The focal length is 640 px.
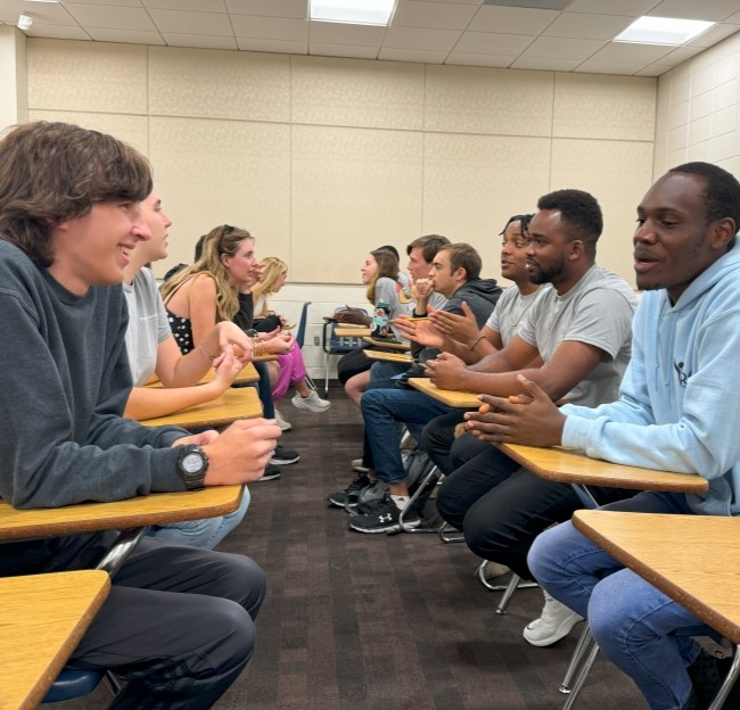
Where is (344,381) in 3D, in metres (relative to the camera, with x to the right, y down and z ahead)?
(-0.19, 0.20, 4.71)

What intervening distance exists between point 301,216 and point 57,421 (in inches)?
225

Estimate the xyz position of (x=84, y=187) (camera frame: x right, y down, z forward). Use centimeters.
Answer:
(-48, -28, 107)

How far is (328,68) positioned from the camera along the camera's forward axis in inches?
250

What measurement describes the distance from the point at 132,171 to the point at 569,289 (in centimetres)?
158

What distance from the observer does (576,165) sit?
22.0 ft

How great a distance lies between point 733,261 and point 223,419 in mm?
1259

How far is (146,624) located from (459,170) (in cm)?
620

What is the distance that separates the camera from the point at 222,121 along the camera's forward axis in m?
6.32

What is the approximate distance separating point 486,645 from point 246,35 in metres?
5.62

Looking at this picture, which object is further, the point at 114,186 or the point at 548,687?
the point at 548,687

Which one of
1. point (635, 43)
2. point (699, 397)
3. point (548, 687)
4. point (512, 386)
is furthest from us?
point (635, 43)

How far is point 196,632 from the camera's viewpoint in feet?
3.41

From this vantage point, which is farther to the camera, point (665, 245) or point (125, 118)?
point (125, 118)

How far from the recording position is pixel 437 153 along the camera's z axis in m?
6.59

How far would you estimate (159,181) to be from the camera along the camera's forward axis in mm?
6352

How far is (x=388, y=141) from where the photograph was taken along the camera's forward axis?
6.52m

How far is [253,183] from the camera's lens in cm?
645

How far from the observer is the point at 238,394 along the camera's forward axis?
2033 millimetres

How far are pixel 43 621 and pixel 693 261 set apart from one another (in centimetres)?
140

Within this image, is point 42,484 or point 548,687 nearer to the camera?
point 42,484

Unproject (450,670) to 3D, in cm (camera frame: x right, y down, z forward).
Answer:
(23, 91, 185)

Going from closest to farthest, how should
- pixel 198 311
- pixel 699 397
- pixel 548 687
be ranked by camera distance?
pixel 699 397 < pixel 548 687 < pixel 198 311
